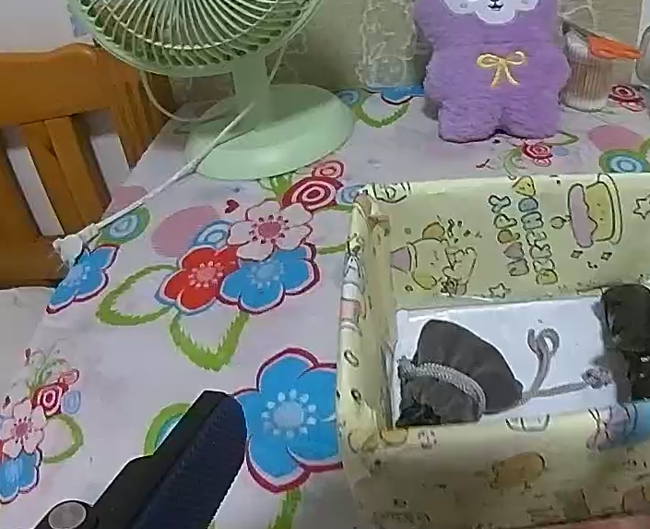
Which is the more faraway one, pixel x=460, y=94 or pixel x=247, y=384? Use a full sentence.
Of the two, pixel x=460, y=94 and pixel x=247, y=384, the farther is pixel x=460, y=94.
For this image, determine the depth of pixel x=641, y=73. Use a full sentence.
From the look of it, pixel x=641, y=73 is 503 mm from the camera.
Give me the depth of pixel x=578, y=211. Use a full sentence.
In this image, the depth of pixel x=578, y=211 is roughly 288 mm.
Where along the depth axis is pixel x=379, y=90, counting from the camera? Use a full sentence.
From the lens, pixel x=379, y=90 is about 626 mm away.
